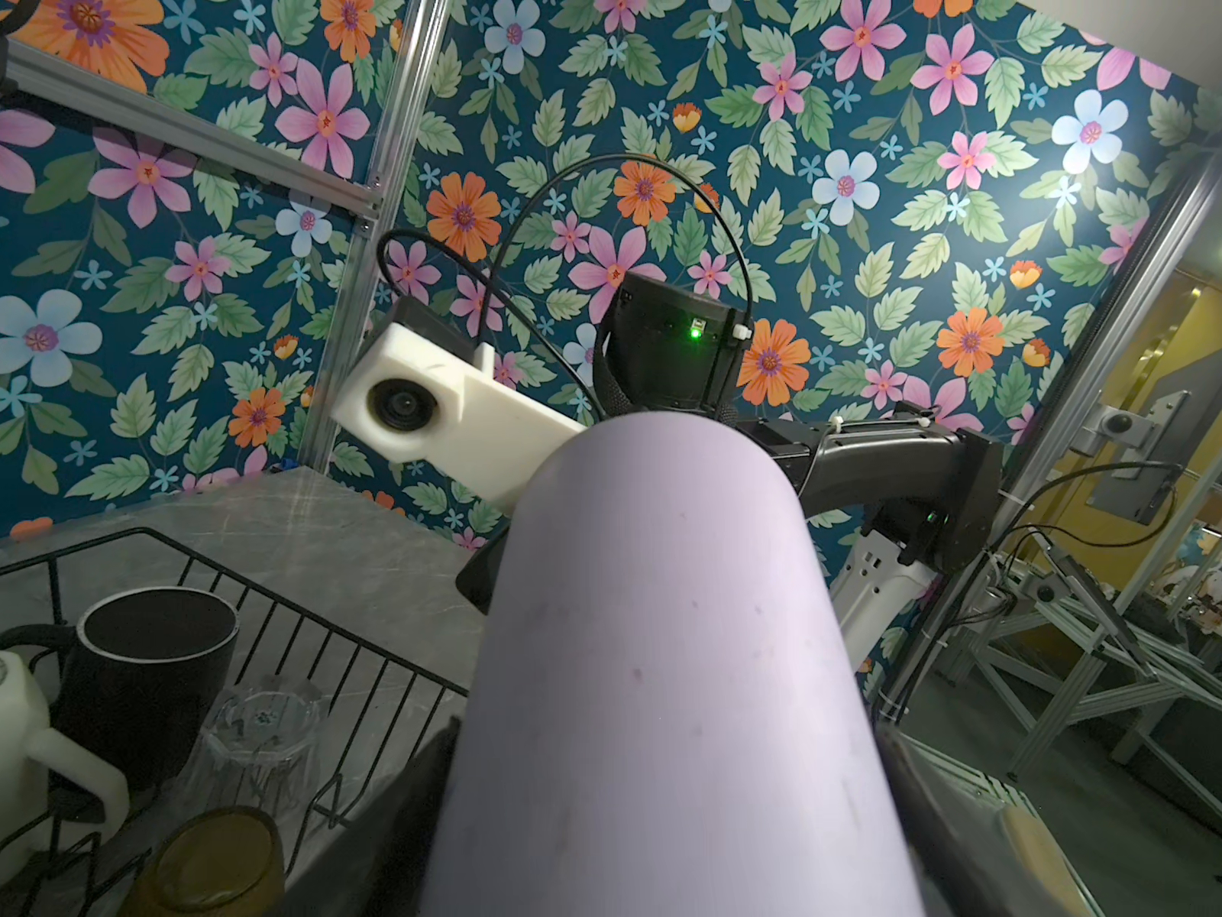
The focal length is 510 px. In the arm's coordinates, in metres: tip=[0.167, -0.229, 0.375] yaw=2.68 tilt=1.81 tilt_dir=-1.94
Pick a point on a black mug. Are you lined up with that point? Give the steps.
Black mug: pixel (153, 659)
Spot straight below the gripper: (667, 761)
Gap right in the picture ~ -0.258 m
Gap up in the picture ~ 0.210 m
Picture right, in the arm's axes = (cos(yaw), sin(yaw)) = (cos(2.68), sin(2.68)) = (-0.895, 0.445)
Picture up, in the arm's axes = (-sin(yaw), cos(yaw)) = (-0.445, -0.895)
Move = gap right * picture right + gap up * picture up = -0.258 * (-0.895, 0.445) + 0.210 * (-0.445, -0.895) = (0.137, -0.303) m
New position = tip + move = (0.167, -0.229) + (0.137, -0.303) = (0.304, -0.532) m
Length of the move = sqrt(0.137**2 + (-0.303)**2) = 0.333 m
Lined up (within 0.02 m)? 0.333 >= 0.02, so no
